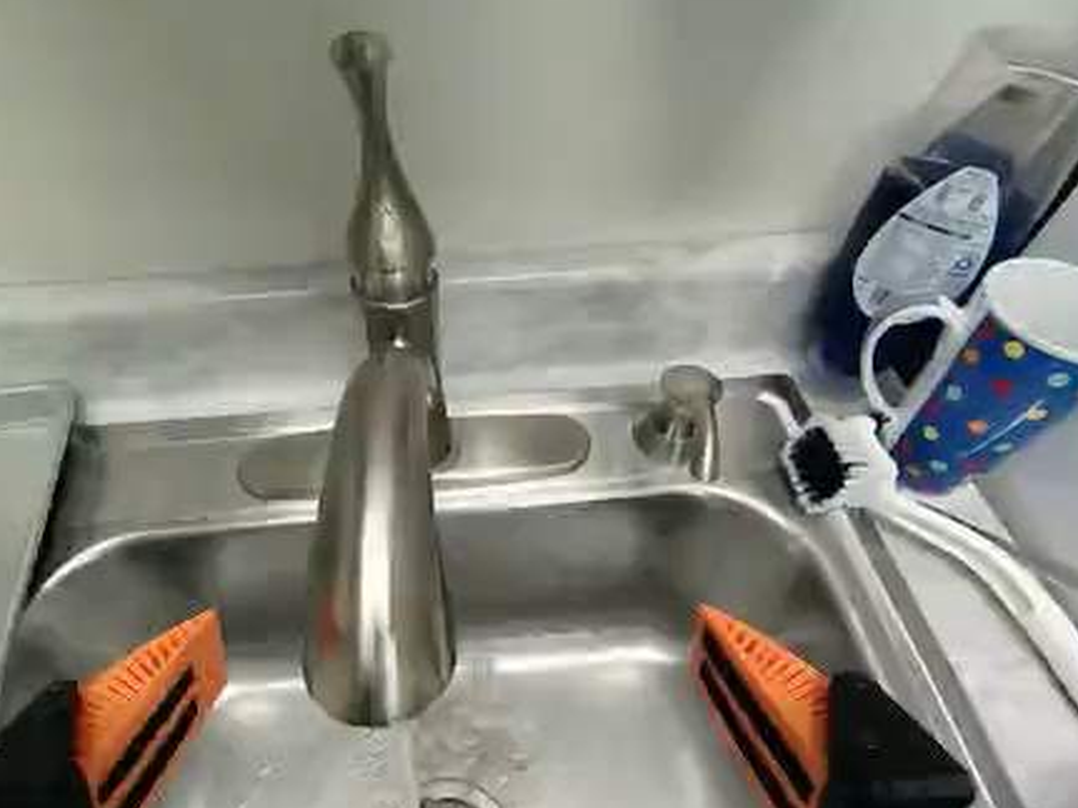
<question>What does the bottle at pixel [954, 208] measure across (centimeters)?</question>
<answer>8.9</answer>
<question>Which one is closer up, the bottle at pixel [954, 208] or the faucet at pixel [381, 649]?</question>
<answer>faucet</answer>
